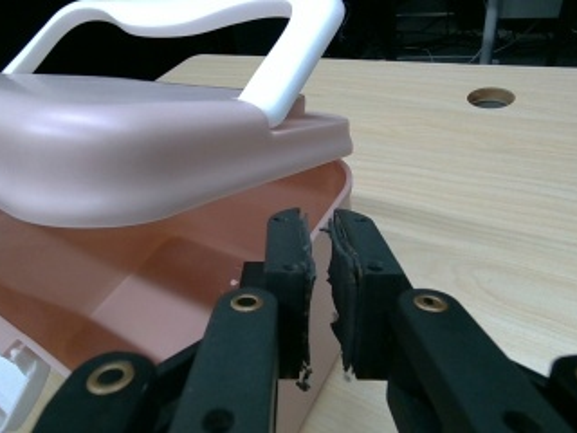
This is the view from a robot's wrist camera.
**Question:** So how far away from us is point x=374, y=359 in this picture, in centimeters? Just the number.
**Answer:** 7.4

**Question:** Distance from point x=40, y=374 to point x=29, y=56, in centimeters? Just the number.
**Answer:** 19.6

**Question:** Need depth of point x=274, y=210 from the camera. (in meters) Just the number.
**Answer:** 0.277

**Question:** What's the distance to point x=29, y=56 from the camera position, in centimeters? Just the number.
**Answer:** 24.7

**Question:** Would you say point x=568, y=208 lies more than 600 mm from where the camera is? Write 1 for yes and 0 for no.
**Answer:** 0

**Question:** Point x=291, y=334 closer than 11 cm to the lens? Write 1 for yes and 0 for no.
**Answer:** 1

